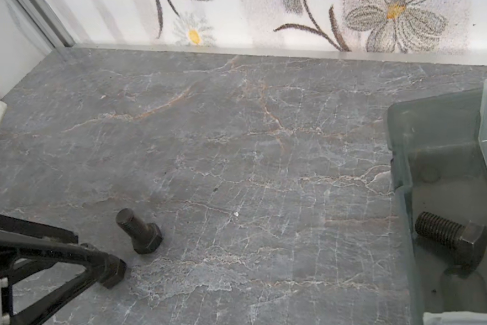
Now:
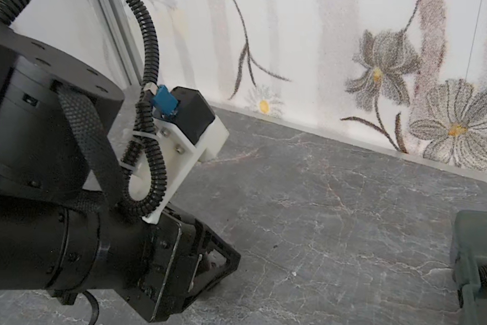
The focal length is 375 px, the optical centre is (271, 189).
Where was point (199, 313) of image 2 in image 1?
[144, 278]
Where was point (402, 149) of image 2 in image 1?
[344, 48]
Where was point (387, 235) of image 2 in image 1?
[329, 149]
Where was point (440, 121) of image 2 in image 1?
[375, 5]
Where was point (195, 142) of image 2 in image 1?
moved
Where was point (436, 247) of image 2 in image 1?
[380, 150]
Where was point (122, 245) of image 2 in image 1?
moved
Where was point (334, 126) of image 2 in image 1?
[270, 40]
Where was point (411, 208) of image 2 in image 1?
[352, 112]
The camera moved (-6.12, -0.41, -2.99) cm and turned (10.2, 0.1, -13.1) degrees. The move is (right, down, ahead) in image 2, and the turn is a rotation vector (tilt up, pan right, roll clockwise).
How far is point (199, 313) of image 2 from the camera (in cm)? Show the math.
In image 1: (144, 278)
Lens distortion: small, but non-square pixels can throw off triangulation
Estimated depth ≈ 32.5 cm
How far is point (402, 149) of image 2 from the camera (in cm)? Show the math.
In image 1: (344, 48)
Lens distortion: small, but non-square pixels can throw off triangulation
Estimated depth ≈ 48.6 cm
